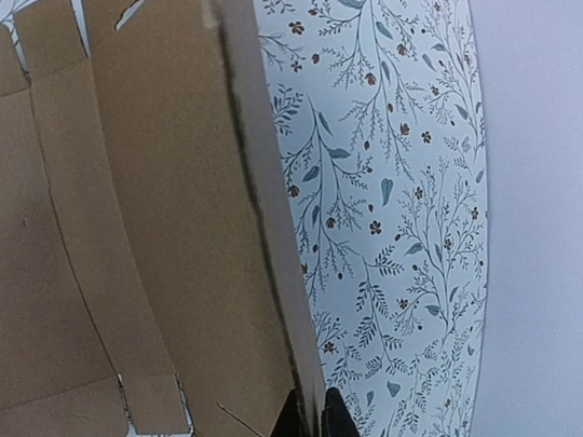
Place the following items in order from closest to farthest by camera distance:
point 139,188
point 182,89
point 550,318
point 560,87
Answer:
point 182,89 < point 139,188 < point 560,87 < point 550,318

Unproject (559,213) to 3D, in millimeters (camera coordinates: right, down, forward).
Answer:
(361, -6, 405)

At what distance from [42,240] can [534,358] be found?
0.619 meters

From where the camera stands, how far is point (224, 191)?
14.0 cm

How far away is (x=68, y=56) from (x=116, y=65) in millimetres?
86

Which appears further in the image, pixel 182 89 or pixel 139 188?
pixel 139 188

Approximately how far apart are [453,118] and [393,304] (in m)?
0.269

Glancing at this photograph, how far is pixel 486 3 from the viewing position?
0.463 m

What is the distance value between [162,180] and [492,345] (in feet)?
1.810

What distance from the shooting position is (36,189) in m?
0.248

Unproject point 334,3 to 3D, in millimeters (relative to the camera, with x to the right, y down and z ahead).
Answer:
(47, -247, 372)

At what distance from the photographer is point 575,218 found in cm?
38.2

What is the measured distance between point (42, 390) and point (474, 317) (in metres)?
0.564

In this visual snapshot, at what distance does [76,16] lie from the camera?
221 millimetres

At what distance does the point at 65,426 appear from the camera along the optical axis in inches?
9.98

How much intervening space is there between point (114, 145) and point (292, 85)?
0.191 metres

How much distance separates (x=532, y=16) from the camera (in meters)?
0.396

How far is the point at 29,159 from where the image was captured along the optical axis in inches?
9.58

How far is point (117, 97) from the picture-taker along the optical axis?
0.676ft

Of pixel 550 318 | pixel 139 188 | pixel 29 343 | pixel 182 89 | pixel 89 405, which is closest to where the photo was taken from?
pixel 182 89

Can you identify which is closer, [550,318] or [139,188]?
[139,188]

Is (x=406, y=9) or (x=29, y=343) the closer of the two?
(x=29, y=343)

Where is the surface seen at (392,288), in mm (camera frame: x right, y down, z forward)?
(120, 84, 423)
